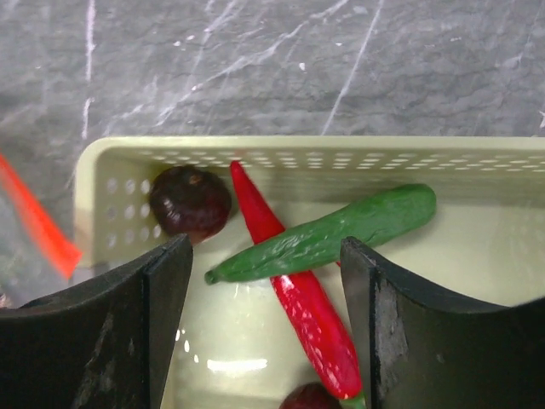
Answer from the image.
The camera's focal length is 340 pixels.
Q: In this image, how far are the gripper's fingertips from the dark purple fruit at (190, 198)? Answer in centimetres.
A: 7.2
